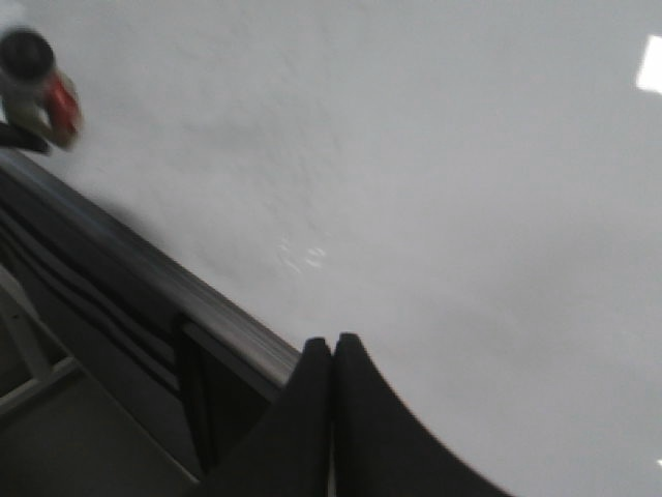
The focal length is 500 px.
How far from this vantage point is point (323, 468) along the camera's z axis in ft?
0.219

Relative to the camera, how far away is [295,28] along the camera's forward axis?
29.2 cm

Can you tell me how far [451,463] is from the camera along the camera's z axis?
0.068 m

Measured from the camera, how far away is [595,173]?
21.4 centimetres

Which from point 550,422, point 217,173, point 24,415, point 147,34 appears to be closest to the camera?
point 550,422

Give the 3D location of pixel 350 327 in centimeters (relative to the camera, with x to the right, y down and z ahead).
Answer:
(0.7, 4.5, 25.1)

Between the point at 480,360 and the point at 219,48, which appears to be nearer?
the point at 480,360

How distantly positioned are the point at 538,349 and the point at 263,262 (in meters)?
0.145

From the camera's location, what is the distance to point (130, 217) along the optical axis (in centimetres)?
32.9

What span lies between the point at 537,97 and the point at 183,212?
20.6 centimetres

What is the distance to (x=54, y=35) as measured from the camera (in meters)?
0.392

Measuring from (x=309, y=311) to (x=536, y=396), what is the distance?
11.2 centimetres

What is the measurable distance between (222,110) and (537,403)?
0.760ft

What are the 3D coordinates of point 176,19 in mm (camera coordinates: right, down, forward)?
(-104, -143, 335)

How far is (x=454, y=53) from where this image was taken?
248 mm

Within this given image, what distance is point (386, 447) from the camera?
0.071m

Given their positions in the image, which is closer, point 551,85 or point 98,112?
point 551,85

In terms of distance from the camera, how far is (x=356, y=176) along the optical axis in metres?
0.262

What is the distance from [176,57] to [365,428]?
1.023 feet

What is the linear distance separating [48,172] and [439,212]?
0.294 meters

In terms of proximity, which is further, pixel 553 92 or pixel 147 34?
pixel 147 34

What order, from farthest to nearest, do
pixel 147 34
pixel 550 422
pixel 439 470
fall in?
pixel 147 34, pixel 550 422, pixel 439 470

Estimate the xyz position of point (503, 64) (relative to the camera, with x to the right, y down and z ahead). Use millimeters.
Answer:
(78, -80, 237)
